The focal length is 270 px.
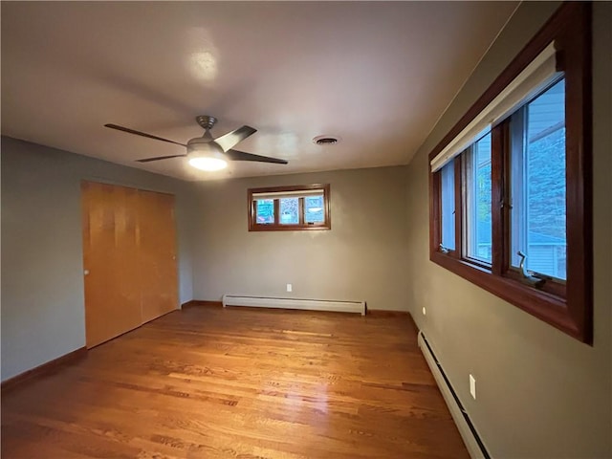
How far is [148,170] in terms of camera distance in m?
3.93

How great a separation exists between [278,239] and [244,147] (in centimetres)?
196

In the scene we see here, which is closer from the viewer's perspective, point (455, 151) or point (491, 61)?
point (491, 61)

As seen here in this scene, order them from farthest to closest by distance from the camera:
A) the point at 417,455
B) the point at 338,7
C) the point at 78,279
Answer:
the point at 78,279 → the point at 417,455 → the point at 338,7

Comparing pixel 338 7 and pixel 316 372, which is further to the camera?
pixel 316 372

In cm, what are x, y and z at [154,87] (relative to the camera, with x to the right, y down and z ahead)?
(-93, -87, 164)

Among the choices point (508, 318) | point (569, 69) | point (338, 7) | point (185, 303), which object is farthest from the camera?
point (185, 303)

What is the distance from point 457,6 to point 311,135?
1.58 meters

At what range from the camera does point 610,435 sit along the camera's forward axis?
73cm

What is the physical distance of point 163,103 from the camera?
1.84 metres

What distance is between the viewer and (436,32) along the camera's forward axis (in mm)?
1215

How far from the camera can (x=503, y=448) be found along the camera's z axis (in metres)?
1.30

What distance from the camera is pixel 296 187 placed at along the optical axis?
438 cm

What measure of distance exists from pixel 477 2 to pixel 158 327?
14.8 feet

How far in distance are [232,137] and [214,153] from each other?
0.59 feet

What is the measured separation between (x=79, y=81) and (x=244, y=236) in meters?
3.29

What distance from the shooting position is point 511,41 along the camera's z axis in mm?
1159

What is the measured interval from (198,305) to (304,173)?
9.91ft

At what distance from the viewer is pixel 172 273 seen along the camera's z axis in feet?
14.8

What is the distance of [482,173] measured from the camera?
177 cm

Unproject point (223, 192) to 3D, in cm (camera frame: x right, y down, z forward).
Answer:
(-147, -65, 476)

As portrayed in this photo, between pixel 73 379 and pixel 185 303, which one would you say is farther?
pixel 185 303

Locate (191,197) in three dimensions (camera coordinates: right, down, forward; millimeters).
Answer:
(-2078, -582, 4871)
